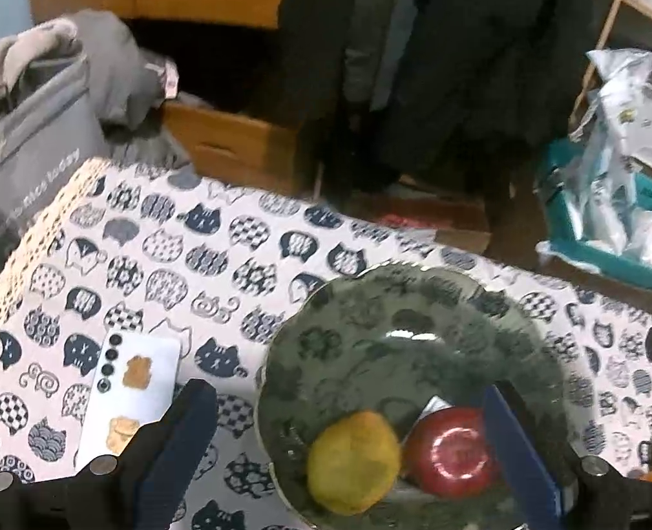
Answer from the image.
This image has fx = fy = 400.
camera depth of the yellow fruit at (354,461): 23.4 cm
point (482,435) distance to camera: 24.0 cm
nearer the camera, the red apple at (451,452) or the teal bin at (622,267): the red apple
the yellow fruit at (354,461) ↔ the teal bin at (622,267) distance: 51.7 cm
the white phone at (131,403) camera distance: 28.0 cm
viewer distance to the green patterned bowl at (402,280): 37.7 cm
